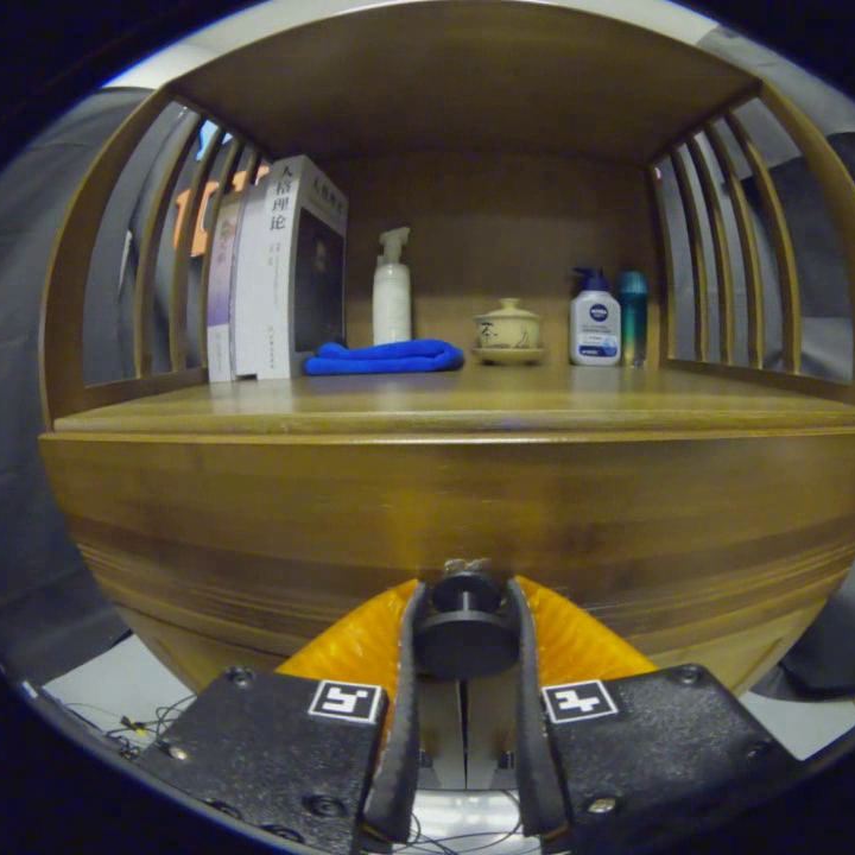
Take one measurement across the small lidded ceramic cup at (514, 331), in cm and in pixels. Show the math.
True size ~ 6.7 cm
Edges: (476, 331), (539, 331)
Apparent size = 539 - 476 = 63 px
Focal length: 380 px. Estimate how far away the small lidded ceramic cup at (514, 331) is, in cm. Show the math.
Distance from the camera = focal length * true size / apparent size = 380 * 6.7 / 63 = 40.4 cm
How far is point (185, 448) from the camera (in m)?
0.130
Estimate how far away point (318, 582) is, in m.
0.142
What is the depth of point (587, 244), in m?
0.432
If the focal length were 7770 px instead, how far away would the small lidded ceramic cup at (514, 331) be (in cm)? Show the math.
Distance from the camera = focal length * true size / apparent size = 7770 * 6.7 / 63 = 826.3 cm
